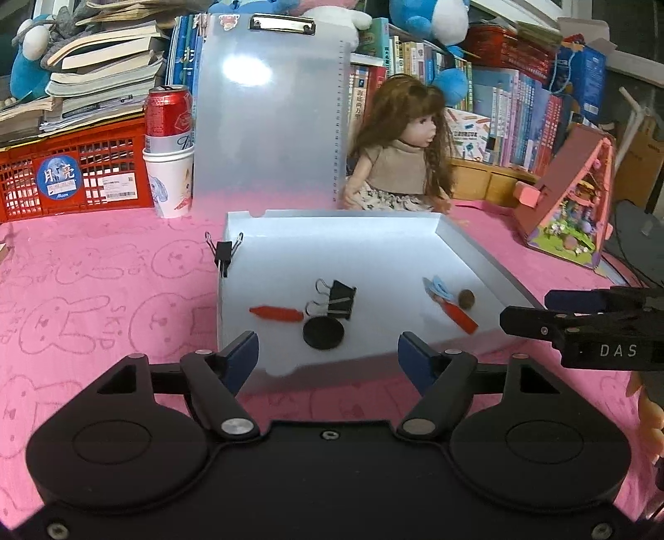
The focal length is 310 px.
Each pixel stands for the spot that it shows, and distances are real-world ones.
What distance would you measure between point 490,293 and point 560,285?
0.537ft

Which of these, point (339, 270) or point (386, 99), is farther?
point (386, 99)

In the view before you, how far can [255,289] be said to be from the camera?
0.919ft

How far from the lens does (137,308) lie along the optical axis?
0.240m

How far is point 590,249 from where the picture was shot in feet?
1.375

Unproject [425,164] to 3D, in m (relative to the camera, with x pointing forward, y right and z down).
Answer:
(0.447, 0.147, -0.150)

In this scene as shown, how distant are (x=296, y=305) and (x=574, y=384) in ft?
0.946

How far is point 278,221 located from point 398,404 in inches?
9.79

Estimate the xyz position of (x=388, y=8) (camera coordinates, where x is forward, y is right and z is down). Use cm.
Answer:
(45.8, 11.7, -50.5)

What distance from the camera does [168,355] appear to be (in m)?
0.206

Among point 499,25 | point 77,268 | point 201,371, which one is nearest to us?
point 201,371

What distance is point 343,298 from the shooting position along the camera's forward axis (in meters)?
0.252

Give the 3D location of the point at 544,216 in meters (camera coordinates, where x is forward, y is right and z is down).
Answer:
(0.421, 0.355, -0.075)

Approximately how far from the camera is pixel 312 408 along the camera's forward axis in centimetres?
19.0

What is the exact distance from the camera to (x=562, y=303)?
0.680 feet

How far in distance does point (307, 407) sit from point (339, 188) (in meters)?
0.323

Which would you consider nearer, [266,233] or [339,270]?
[339,270]

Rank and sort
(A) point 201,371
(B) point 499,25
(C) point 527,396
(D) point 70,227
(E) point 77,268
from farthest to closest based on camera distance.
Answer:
1. (B) point 499,25
2. (D) point 70,227
3. (E) point 77,268
4. (A) point 201,371
5. (C) point 527,396

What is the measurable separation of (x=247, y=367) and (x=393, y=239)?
30.8 centimetres

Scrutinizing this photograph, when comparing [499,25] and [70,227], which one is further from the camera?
[499,25]

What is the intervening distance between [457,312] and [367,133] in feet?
0.933

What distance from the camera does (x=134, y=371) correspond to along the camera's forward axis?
0.255ft

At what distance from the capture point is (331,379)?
198mm
